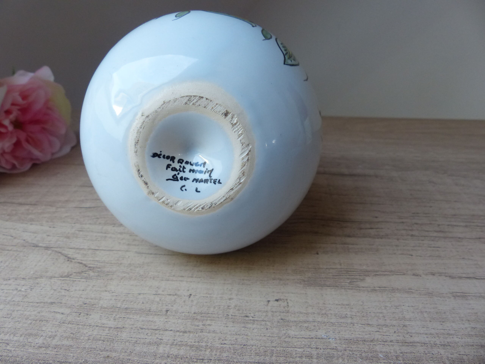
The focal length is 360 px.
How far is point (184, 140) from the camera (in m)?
0.14
